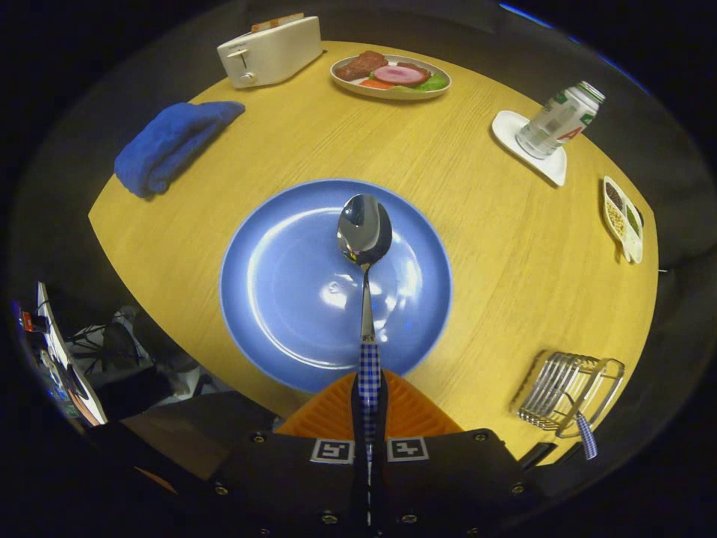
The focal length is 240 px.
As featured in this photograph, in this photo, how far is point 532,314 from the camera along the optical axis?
7.95 inches

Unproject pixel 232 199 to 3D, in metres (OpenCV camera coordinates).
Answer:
(-0.143, -0.090, 0.234)

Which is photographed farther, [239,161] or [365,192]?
[239,161]

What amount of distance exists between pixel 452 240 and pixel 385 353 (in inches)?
5.33

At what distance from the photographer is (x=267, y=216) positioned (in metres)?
0.203

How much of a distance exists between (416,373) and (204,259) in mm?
249

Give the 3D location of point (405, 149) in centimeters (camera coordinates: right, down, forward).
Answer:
(5.3, -15.9, 24.3)

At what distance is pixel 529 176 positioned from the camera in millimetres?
235

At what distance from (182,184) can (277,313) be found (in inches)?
10.06

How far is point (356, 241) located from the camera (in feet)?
0.554

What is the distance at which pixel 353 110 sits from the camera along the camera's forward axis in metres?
0.260

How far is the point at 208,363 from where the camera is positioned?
194 mm

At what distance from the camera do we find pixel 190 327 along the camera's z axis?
202mm

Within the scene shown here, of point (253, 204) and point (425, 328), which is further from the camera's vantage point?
point (253, 204)

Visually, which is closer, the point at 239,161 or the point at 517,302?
the point at 517,302

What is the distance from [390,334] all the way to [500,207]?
0.195 m

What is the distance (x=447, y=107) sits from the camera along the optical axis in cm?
26.0

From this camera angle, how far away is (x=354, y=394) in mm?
107

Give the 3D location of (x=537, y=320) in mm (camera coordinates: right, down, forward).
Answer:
(192, 64, 200)

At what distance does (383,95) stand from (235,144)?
0.720 ft

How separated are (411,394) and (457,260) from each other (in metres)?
0.153
